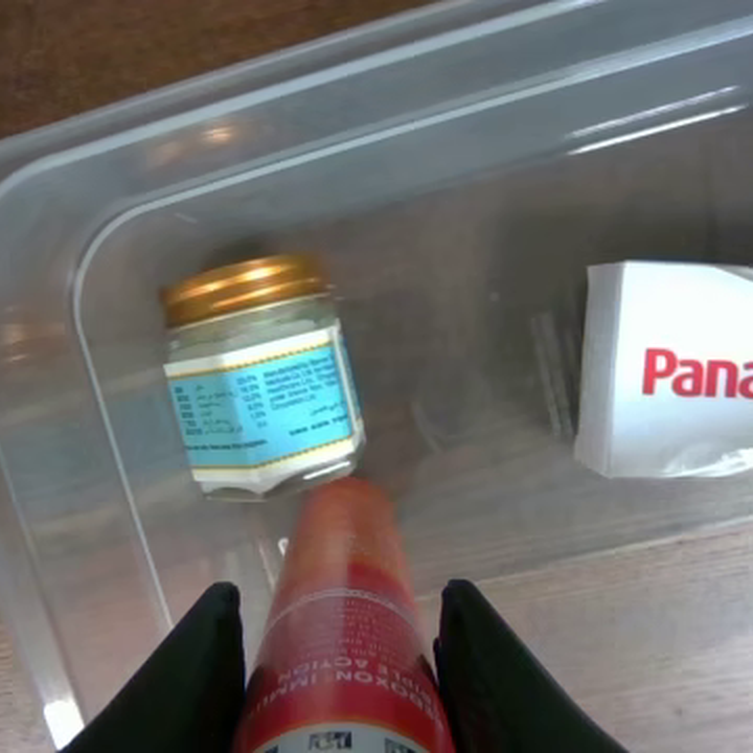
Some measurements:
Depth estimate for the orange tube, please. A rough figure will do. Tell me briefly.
The orange tube sits about 71 millimeters away.

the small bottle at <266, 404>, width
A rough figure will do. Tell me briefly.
roughly 40 millimeters

